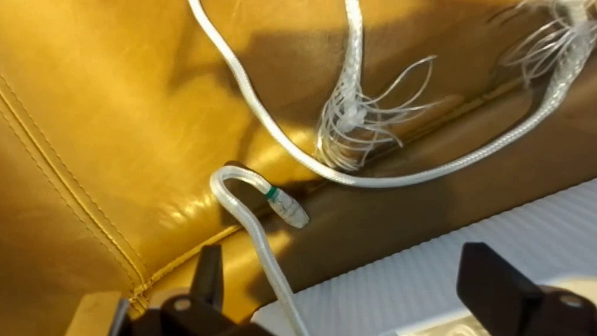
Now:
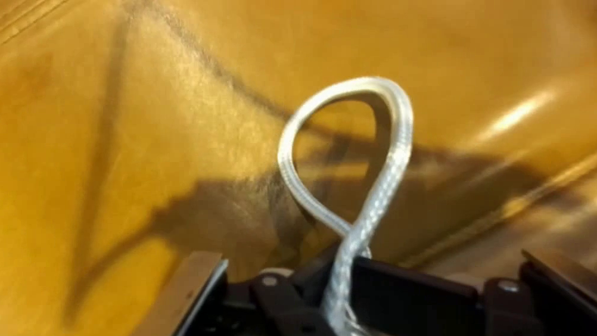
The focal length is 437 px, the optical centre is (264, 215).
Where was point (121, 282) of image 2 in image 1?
[250, 110]
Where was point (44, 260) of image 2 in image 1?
[187, 92]
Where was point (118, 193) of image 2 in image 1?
[245, 32]
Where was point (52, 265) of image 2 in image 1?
[194, 96]
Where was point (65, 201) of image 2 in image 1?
[201, 41]
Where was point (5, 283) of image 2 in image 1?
[158, 111]
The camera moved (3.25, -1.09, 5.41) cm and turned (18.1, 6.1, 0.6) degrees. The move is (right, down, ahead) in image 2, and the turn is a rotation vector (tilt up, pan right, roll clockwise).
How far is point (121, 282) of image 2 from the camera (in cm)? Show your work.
Match in image 1: (250, 110)
Lens distortion: small
Without the rotation = (250, 110) rotated by (-18.1, -6.1, -0.6) degrees = (203, 250)
Shift in x = 203 - 121 = 82 px
Pixels from centre = 203 - 264 = -61 px
Depth = (focal length × move right - pixels from centre × move ahead) / shift = (437 × 3.25 - (-61) × 5.41) / 82 = (1420.25 - (-330.01)) / 82 = 1750.26 / 82 = 21.3 cm
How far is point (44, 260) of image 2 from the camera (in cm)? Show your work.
Match in image 1: (187, 92)
Lens distortion: small
Without the rotation = (187, 92) rotated by (-18.1, -6.1, -0.6) degrees = (141, 233)
Shift in x = 141 - 44 = 97 px
Pixels from centre = 141 - 264 = -123 px
Depth = (focal length × move right - pixels from centre × move ahead) / shift = (437 × 3.25 - (-123) × 5.41) / 97 = (1420.25 - (-665.43)) / 97 = 2085.68 / 97 = 21.5 cm
